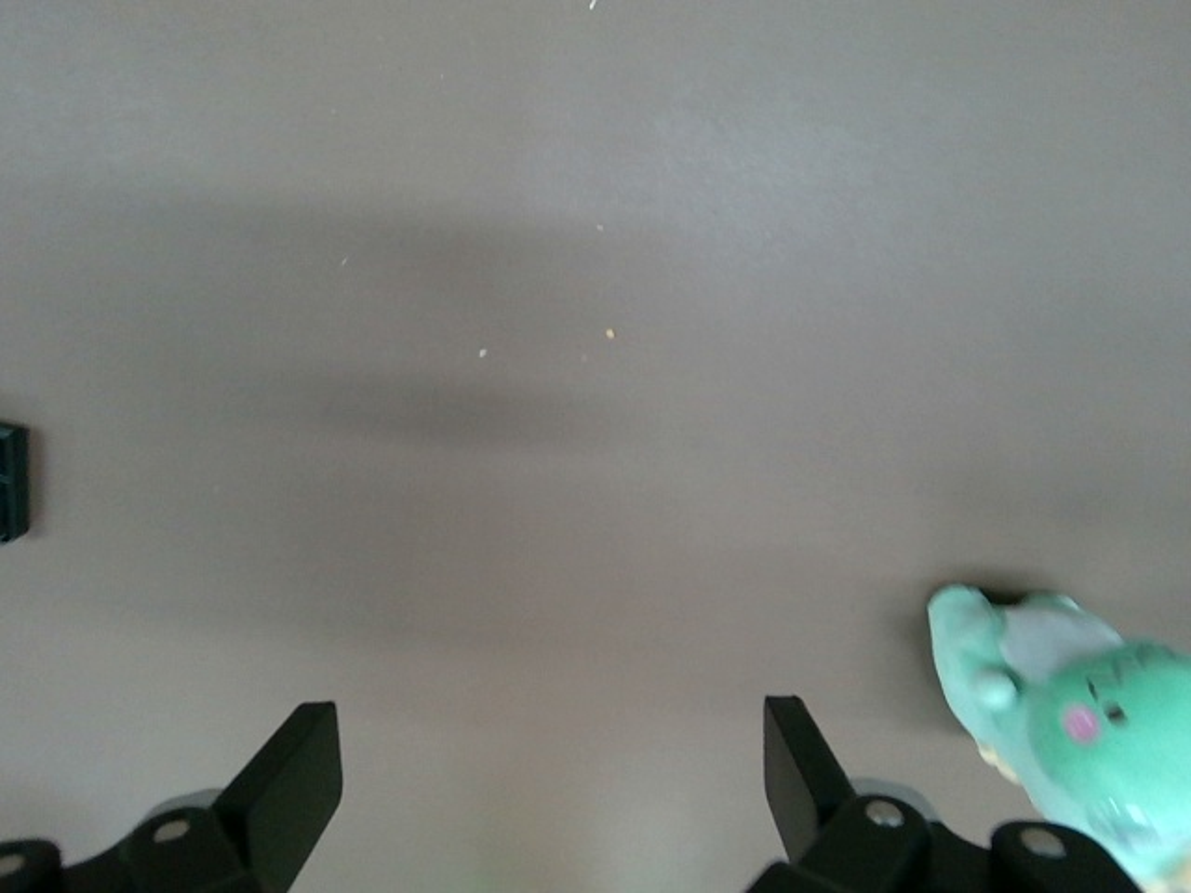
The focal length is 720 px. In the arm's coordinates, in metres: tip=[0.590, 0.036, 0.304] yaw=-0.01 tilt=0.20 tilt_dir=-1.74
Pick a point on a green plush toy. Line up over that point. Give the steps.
Green plush toy: at (1078, 722)
Going straight down, the gripper lands at: (593, 394)
Error right in the picture ≈ 0.251 m
Error up in the picture ≈ -0.139 m
Picture right, in the arm's axes = (cos(yaw), sin(yaw)) = (cos(-0.01), sin(-0.01)) = (1.000, -0.010)
Picture up, in the arm's axes = (-sin(yaw), cos(yaw)) = (0.010, 1.000)
Move = error right * picture right + error up * picture up = 0.251 * (1.000, -0.010) + (-0.139) * (0.010, 1.000) = (0.250, -0.142) m
Target = tip + move = (0.590, 0.036) + (0.250, -0.142) = (0.840, -0.106) m
Length of the move = sqrt(0.250^2 + (-0.142)^2) = 0.288 m
Already lined up (within 0.02 m)? 0.288 >= 0.02, so no
